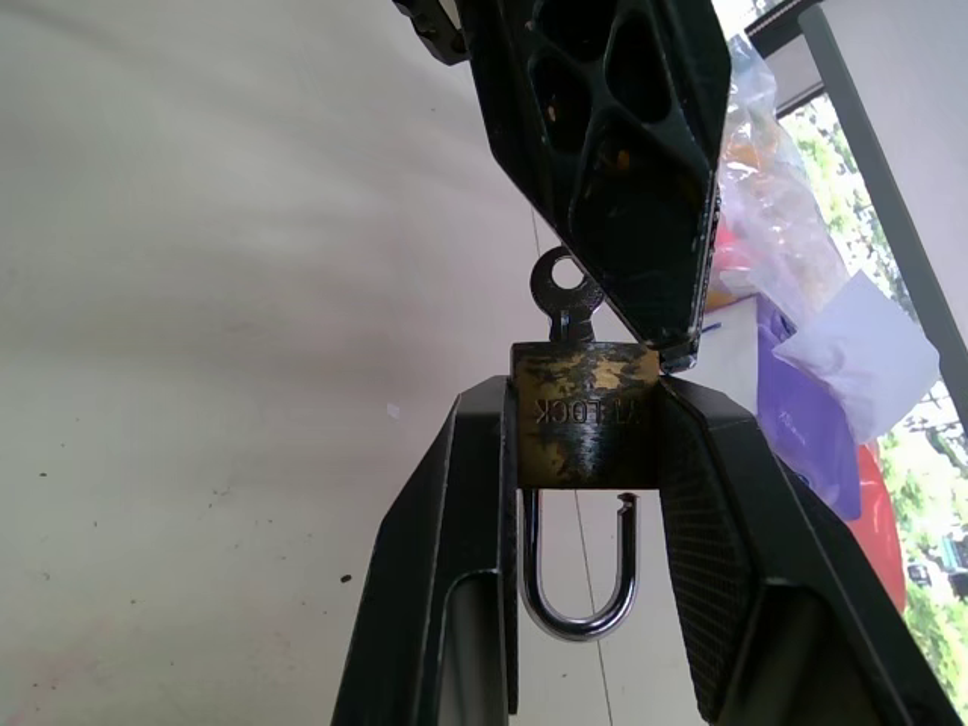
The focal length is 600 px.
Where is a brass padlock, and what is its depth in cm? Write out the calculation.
Pixel: (583, 431)
Edge pixels: (586, 342), (586, 489)
Apparent size = 489 - 342 = 147 px
Actual size ~ 2.3 cm
Distance = focal length * actual size / apparent size = 600 * 2.3 / 147 = 9.4 cm
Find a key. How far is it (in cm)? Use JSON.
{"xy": [567, 295], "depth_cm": 10.1}
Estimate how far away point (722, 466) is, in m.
0.068
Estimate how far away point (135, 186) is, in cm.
19.4
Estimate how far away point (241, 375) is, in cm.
19.5
